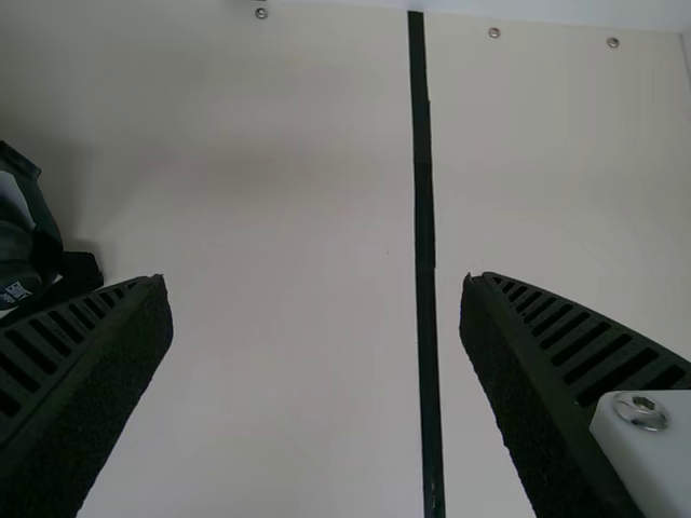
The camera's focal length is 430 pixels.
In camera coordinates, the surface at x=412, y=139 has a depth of 0.427m.
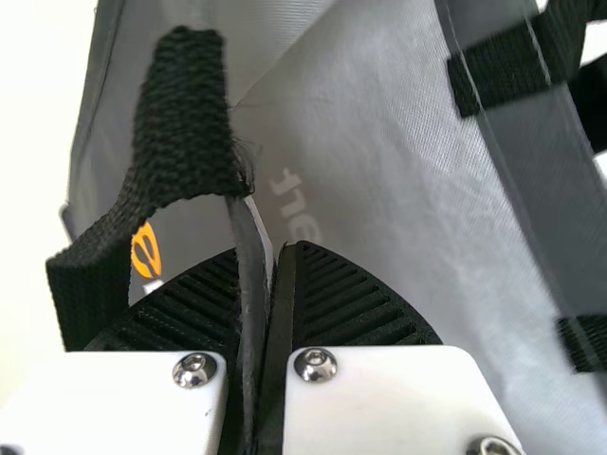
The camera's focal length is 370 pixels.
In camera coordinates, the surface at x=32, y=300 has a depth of 0.369m.
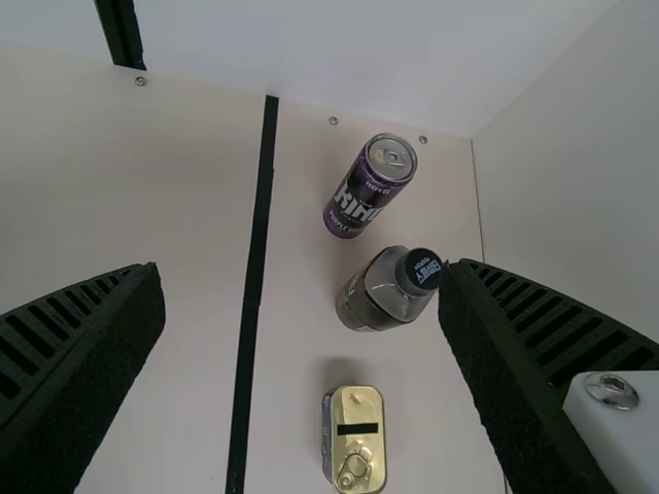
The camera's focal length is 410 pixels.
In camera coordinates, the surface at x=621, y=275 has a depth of 0.377m.
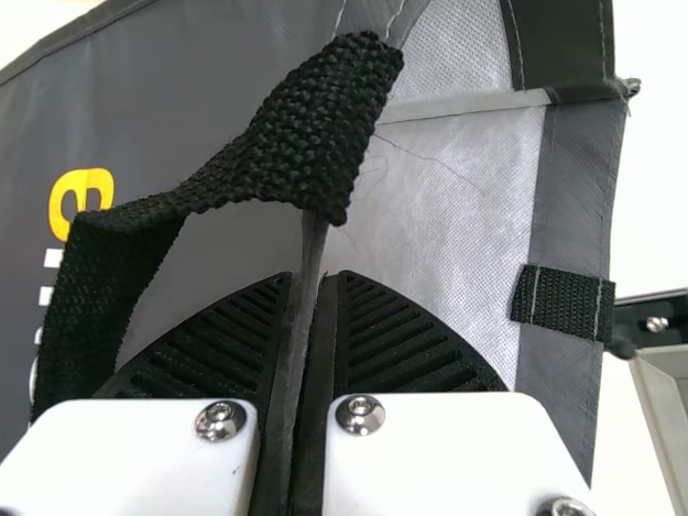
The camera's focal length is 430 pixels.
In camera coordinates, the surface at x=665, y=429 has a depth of 0.484m.
